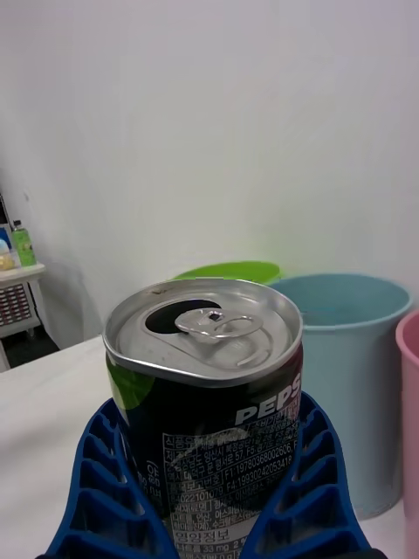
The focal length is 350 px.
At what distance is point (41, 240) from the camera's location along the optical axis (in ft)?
6.944

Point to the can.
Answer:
[215, 393]

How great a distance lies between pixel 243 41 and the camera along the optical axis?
47.7 cm

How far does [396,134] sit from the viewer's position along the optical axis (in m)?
0.350

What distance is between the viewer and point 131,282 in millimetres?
1077

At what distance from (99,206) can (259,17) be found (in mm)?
806

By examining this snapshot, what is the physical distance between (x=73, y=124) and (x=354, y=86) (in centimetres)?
98.8

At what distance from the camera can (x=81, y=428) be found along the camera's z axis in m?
0.570

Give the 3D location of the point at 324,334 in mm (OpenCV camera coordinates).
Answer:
(101, 45, 293)

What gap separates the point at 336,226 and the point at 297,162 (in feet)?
0.339

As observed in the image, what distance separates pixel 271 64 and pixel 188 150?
23.6cm

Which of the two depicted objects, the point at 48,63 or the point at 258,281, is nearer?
the point at 258,281

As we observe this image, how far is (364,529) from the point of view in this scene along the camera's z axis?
1.133ft

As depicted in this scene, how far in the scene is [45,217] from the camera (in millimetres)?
1804

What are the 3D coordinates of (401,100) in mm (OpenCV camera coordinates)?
(196, -182, 338)

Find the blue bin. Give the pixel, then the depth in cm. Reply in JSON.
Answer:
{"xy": [349, 383], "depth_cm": 30.4}

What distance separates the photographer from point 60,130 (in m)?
1.228

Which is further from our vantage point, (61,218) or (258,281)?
(61,218)

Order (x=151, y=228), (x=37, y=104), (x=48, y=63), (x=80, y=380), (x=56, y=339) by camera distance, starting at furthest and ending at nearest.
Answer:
(x=56, y=339) → (x=37, y=104) → (x=48, y=63) → (x=151, y=228) → (x=80, y=380)
